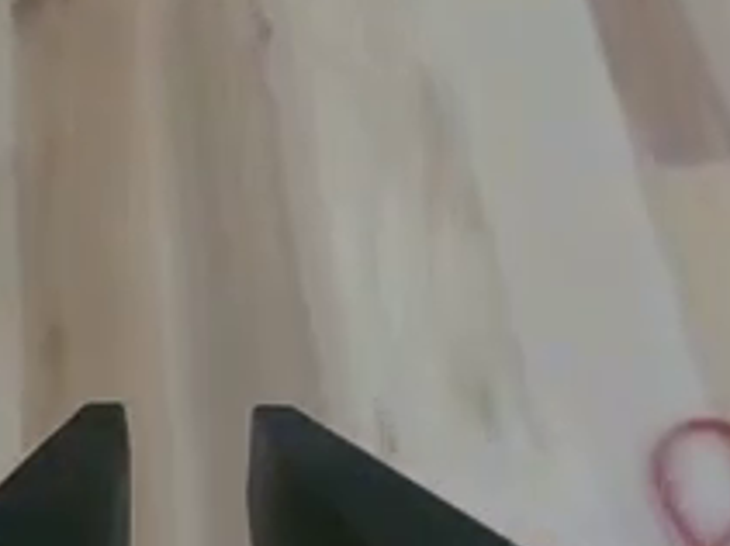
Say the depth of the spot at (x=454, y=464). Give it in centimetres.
29.9 cm
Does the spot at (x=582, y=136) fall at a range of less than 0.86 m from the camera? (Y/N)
Y
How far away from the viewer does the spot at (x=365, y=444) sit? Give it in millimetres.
298 mm
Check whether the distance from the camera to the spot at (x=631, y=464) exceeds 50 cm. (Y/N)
N
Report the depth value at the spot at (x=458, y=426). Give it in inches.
11.9 in
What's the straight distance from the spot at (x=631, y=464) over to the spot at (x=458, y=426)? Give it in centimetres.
4.2 cm
